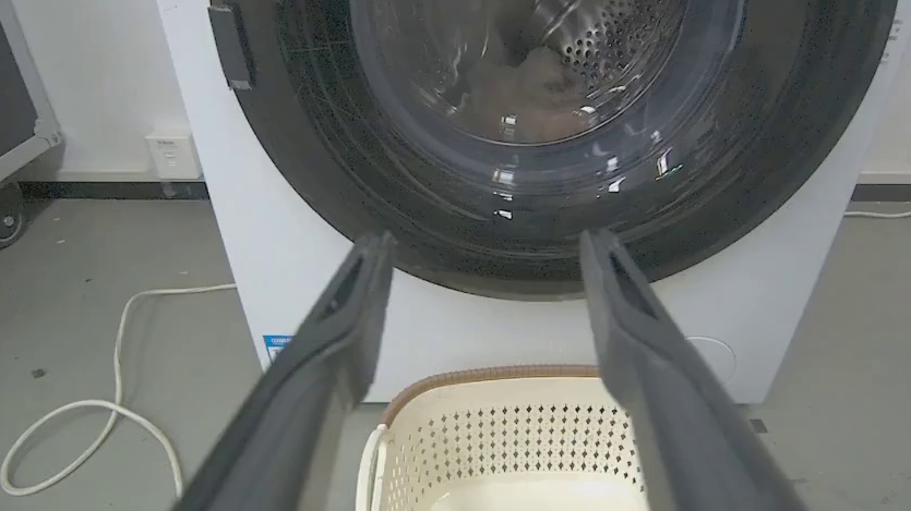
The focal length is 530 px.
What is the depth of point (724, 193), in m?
0.449
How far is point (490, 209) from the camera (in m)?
0.486
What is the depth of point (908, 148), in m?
1.073
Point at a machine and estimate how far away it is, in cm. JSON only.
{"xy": [532, 37], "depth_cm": 46.5}
